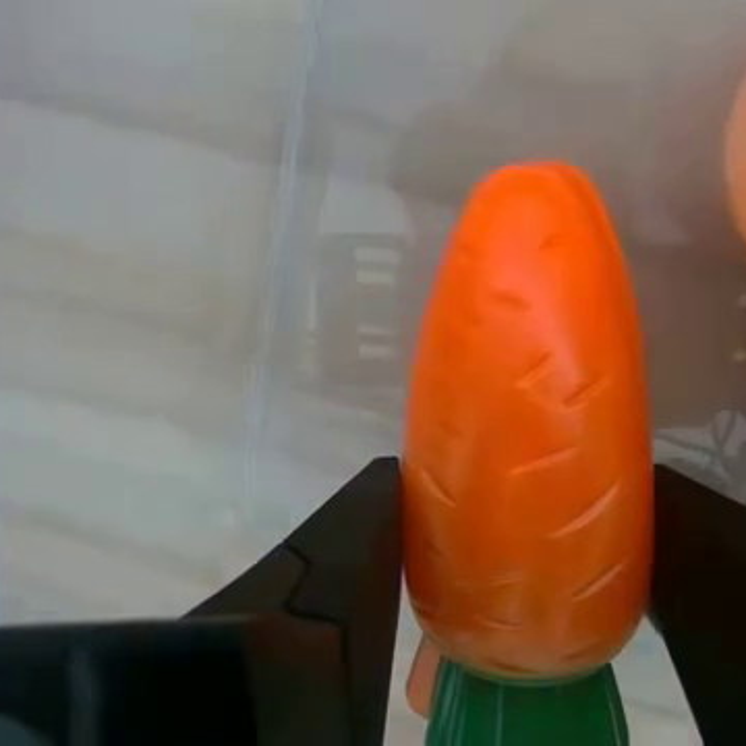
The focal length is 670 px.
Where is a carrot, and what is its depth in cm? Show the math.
Position in the image: (527, 477)
Edge pixels: (527, 164), (527, 678)
Apparent size = 678 - 164 = 514 px
Physical size ≈ 7.3 cm
Depth = focal length × physical size / apparent size = 670 × 7.3 / 514 = 9.5 cm
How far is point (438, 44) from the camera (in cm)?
11.7
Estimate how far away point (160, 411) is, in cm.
14.7
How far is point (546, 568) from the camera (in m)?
0.090
